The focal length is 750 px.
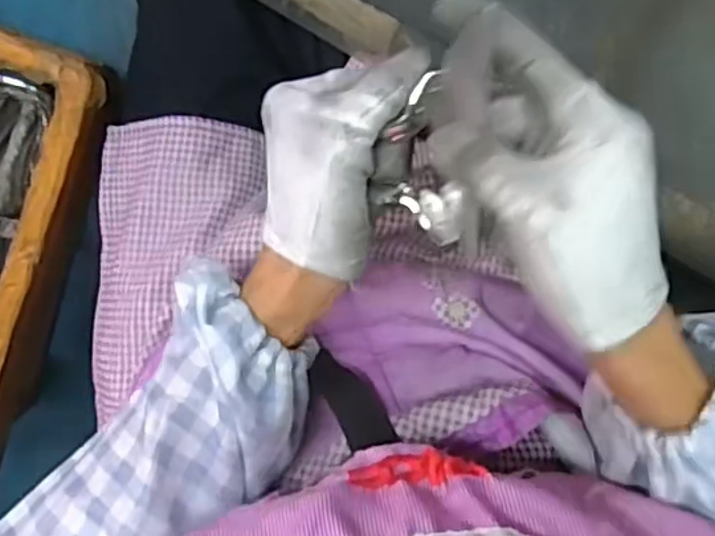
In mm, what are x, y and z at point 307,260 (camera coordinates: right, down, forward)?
(-22, -5, 324)

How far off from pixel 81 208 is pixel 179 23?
0.158 metres

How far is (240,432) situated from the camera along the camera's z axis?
1.084 feet

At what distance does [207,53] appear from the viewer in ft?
1.769

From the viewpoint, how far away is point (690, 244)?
440mm

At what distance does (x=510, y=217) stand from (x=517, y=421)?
5.33 inches

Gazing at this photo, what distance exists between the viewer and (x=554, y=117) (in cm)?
27.1

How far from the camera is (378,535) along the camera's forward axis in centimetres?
27.2

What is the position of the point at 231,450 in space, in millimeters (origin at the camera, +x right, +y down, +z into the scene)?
(-56, 78, 342)

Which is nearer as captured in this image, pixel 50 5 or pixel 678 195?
pixel 678 195

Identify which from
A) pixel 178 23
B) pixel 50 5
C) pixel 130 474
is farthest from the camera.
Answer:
pixel 50 5

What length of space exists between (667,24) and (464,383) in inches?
8.65

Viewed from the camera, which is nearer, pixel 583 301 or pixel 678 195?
pixel 583 301

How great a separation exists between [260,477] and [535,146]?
0.193 m

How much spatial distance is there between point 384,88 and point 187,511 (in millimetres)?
206

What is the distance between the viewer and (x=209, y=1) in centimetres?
55.7

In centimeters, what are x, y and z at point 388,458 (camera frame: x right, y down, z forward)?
(1.2, 7.6, 32.2)

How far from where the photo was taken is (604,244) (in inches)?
10.69

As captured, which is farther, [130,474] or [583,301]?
[130,474]

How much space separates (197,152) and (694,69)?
1.014 ft

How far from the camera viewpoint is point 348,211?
1.045 feet

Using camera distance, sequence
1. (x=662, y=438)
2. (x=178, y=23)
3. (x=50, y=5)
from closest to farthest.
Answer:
(x=662, y=438)
(x=178, y=23)
(x=50, y=5)

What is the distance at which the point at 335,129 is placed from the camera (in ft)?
0.979
